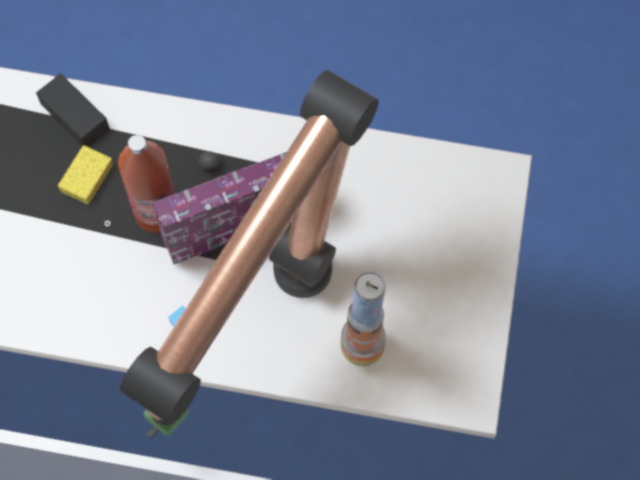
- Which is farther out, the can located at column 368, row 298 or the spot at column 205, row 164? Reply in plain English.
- It's the spot at column 205, row 164.
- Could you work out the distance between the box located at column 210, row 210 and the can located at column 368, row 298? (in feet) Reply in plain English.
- Close to 1.3 ft.
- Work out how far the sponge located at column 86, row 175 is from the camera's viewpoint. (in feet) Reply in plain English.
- It's roughly 8.1 ft from the lens.
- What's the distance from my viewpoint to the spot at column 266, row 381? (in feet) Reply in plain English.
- The spot at column 266, row 381 sits about 7.7 ft away.
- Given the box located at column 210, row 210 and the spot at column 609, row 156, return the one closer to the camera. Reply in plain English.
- It looks like the box located at column 210, row 210 is nearer.
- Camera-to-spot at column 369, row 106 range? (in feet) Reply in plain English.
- Estimated at 6.4 ft.
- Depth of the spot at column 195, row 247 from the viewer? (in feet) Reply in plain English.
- Roughly 7.9 ft from the viewpoint.
